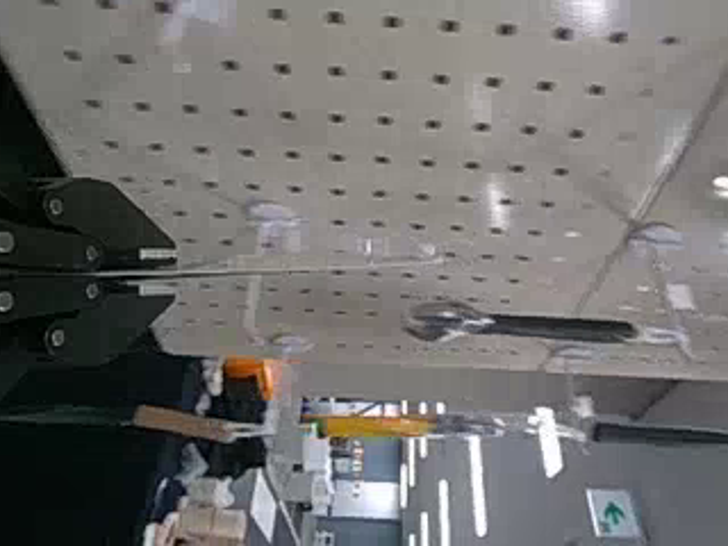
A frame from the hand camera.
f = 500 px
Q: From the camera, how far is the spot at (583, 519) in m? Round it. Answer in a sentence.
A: The distance between the camera and the spot at (583, 519) comes out to 2.67 meters.
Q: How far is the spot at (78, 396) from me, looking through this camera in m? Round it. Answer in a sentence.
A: The camera sees the spot at (78, 396) at a depth of 1.30 meters.
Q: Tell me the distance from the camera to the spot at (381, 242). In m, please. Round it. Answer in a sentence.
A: The spot at (381, 242) has a depth from the camera of 0.38 meters.
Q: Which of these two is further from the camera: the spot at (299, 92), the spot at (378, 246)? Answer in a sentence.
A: Comparing how far the spot at (299, 92) and the spot at (378, 246) are from the camera, the farther is the spot at (378, 246).
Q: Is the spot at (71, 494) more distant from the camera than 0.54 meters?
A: yes
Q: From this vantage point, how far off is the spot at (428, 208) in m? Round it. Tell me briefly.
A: The scene depth at the spot at (428, 208) is 0.35 meters.
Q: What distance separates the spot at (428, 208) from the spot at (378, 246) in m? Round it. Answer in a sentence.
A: distance from the spot at (428, 208) to the spot at (378, 246) is roughly 0.05 meters
